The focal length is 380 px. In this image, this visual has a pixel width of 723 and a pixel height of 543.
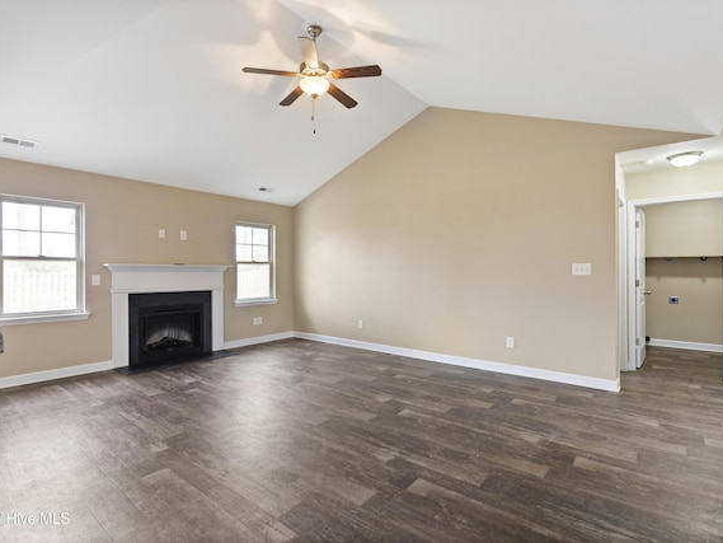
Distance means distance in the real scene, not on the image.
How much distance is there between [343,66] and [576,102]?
2285 mm

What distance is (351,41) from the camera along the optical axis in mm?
3486

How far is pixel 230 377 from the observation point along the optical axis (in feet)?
14.6

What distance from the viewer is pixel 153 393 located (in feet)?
12.6

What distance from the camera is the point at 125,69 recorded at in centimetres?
323

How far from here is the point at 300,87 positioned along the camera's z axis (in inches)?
131

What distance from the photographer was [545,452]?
2597mm

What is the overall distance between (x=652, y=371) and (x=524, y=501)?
3.61m

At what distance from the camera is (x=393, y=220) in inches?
218

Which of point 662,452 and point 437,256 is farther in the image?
point 437,256

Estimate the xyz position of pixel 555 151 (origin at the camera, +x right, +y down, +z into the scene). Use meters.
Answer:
(2.10, -1.29, 4.12)

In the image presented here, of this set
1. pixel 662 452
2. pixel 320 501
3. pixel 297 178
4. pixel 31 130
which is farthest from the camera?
pixel 297 178

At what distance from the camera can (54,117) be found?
3577 mm

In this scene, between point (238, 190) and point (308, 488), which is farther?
point (238, 190)

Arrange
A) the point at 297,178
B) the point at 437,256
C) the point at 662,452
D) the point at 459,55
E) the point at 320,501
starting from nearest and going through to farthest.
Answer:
1. the point at 320,501
2. the point at 662,452
3. the point at 459,55
4. the point at 437,256
5. the point at 297,178

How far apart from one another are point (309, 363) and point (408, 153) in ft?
10.4

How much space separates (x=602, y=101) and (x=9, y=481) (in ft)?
16.6

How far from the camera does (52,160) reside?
4248 mm

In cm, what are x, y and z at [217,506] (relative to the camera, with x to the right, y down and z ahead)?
(-76, 125, 203)

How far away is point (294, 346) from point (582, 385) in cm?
401

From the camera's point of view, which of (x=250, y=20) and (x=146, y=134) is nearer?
(x=250, y=20)

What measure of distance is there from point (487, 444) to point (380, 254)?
3.38 metres

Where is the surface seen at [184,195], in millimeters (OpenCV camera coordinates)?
(-2547, -1100, 5516)
